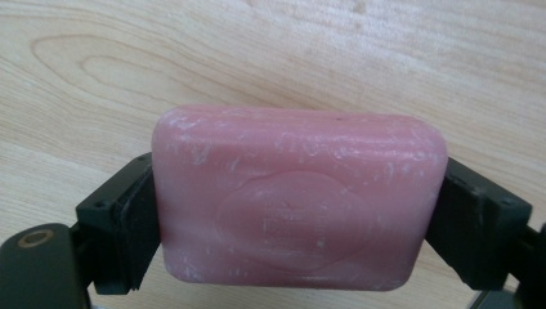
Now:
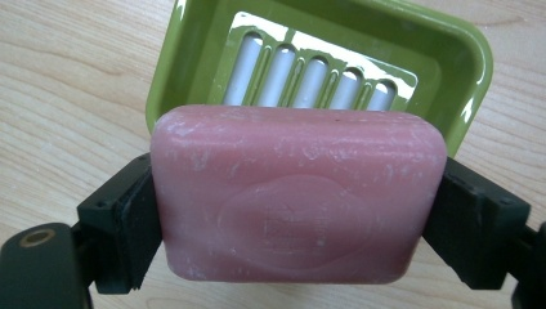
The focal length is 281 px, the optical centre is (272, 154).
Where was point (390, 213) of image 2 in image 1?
moved
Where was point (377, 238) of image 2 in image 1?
moved
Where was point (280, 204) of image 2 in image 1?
moved
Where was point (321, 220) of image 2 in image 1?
moved
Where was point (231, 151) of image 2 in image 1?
moved
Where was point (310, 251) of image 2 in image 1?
moved
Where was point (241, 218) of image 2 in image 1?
moved
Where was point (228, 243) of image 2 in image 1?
moved
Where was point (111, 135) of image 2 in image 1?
out of view
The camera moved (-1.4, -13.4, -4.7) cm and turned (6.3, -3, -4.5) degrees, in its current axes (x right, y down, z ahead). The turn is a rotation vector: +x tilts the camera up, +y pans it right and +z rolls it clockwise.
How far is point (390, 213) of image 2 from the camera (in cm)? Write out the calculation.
In image 1: it moved, so can't triangulate
Depth ~ 7.1 cm
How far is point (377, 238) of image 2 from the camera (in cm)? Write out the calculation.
In image 1: it moved, so can't triangulate
Depth ~ 7.4 cm
